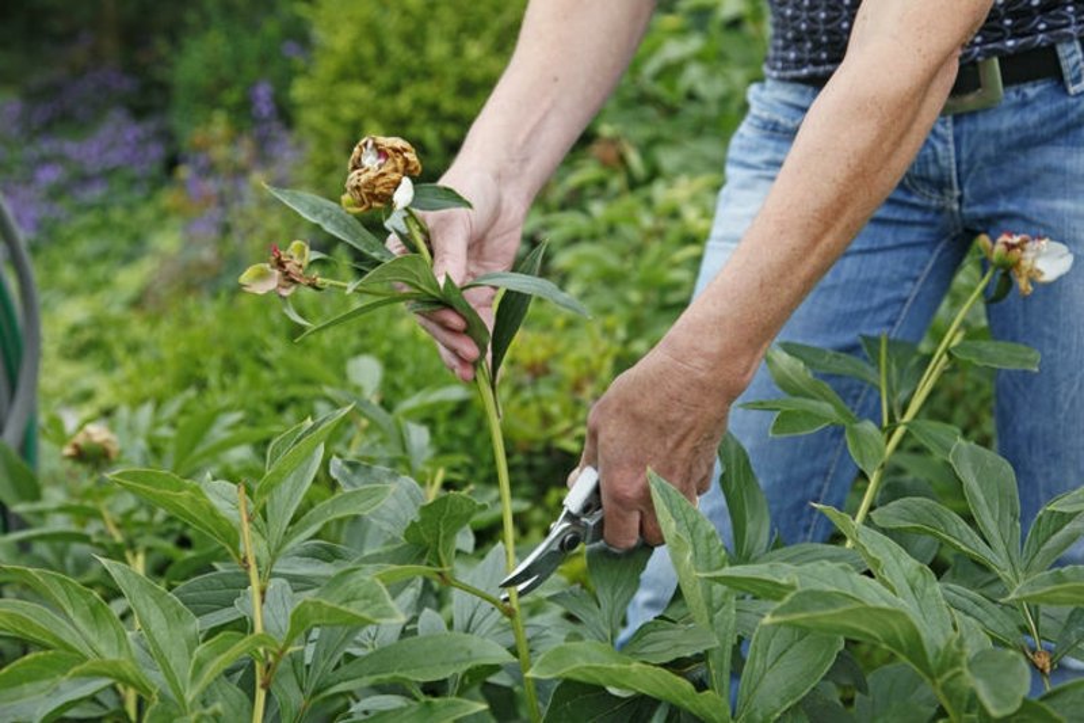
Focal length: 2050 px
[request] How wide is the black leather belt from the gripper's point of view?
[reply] 0.04 metres
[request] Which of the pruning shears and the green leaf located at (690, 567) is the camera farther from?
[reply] the pruning shears
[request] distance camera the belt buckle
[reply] 1.61 metres
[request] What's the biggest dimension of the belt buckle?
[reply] 0.06 metres
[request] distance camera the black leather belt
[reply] 1.60 metres
